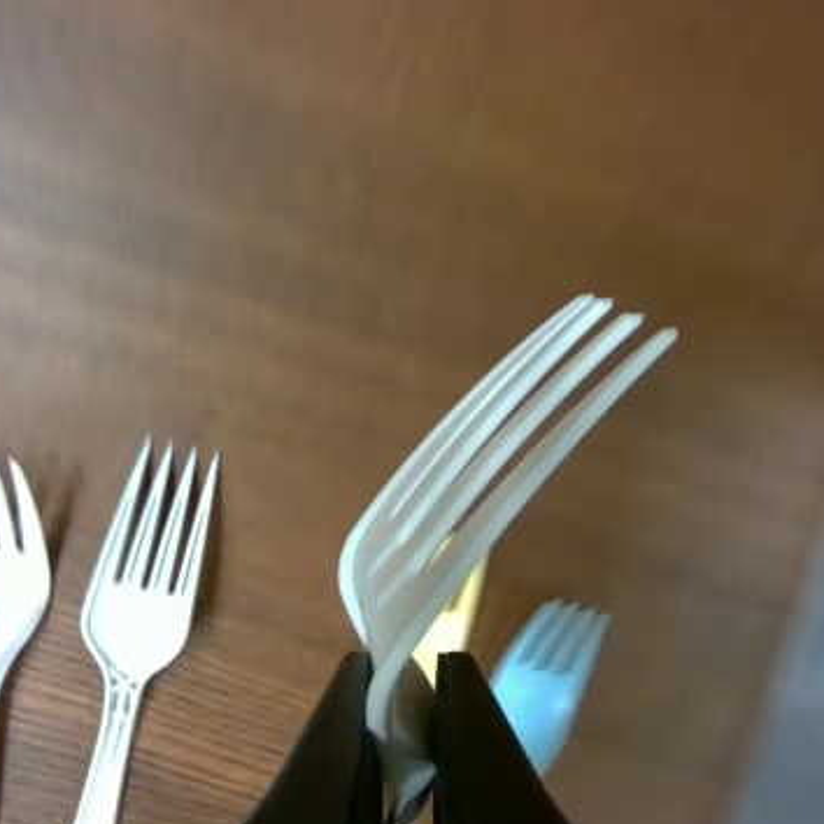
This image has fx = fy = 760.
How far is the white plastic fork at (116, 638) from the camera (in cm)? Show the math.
Real size ~ 2.6 cm
Edge pixels: (82, 630), (177, 653)
Size in the image = sqrt((177 - 82)**2 + (653 - 630)**2) = 98 px
Distance = focal length * real size / size in the image = 760 * 2.6 / 98 = 20.2 cm
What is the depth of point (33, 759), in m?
0.207
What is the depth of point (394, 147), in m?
0.208
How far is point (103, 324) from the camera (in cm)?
20.2
